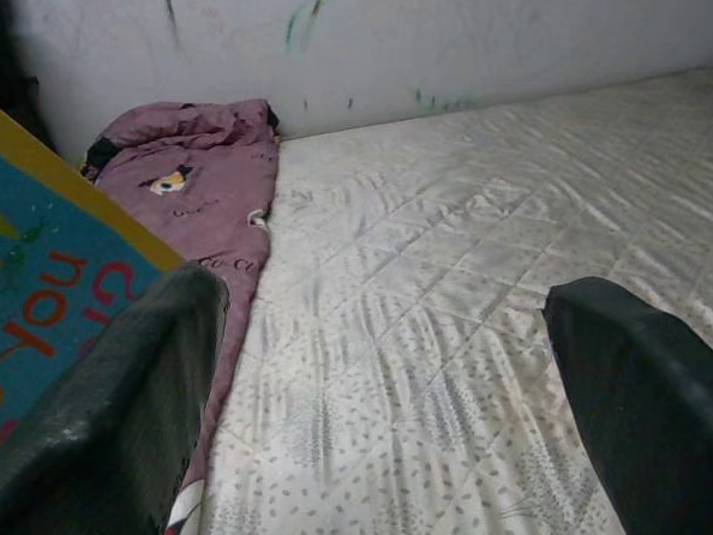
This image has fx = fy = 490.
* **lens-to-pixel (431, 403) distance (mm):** 541
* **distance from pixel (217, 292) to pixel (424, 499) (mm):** 426
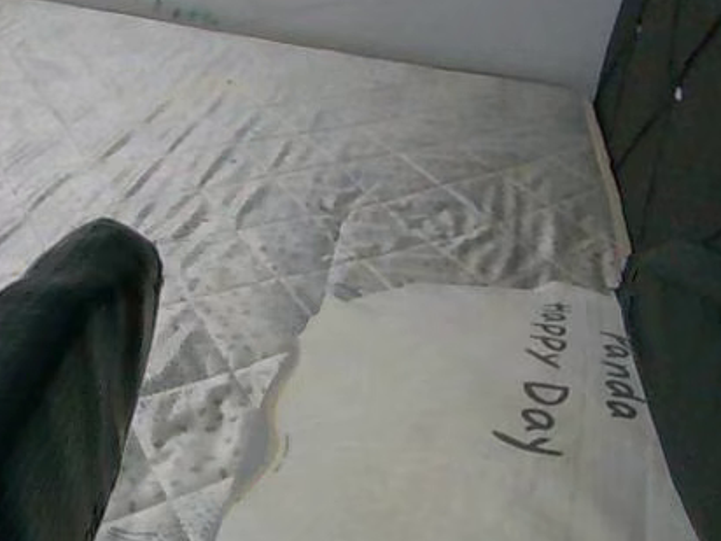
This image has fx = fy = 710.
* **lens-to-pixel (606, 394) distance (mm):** 386
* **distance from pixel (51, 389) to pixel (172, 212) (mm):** 742
